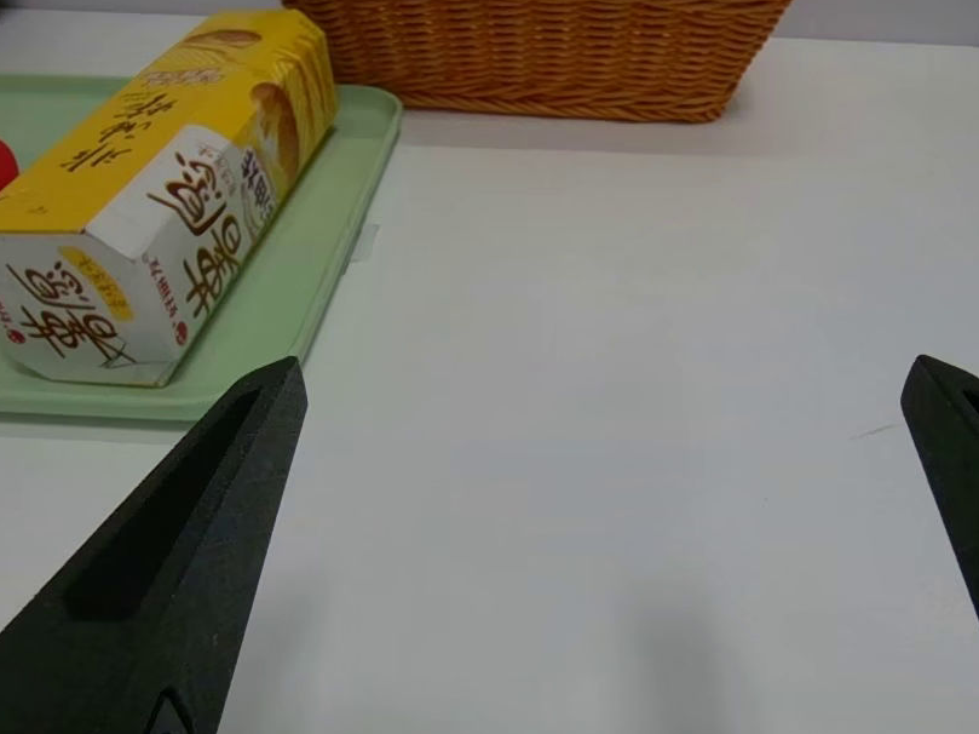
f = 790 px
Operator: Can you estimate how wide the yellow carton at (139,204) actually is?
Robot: 7.5 cm
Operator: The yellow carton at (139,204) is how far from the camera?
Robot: 24.5 cm
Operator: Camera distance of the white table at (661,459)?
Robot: 25.5 cm
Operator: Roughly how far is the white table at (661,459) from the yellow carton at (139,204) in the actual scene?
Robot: 18.4 cm
